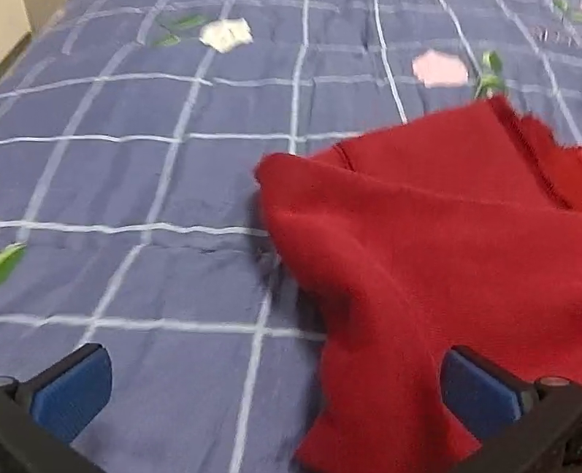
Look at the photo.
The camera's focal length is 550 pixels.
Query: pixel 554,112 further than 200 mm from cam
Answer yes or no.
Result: Yes
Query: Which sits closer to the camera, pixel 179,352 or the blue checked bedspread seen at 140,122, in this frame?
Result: Going with pixel 179,352.
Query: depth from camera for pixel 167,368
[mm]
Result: Looks like 203 mm.
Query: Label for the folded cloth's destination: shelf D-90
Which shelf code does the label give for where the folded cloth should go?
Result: Shelf D-90
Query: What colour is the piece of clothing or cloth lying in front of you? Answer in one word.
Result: Red
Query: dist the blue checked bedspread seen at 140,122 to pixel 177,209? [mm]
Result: roughly 85 mm
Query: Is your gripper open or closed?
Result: It is open.
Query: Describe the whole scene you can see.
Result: A crumpled piece of fabric lies on a bluish cover patterned with pale grid lines, scattered flowers and leaves. The two fingers of your gripper, with blue pads, are visible at the lower left and lower right. The fabric fills much of the right side of the view.
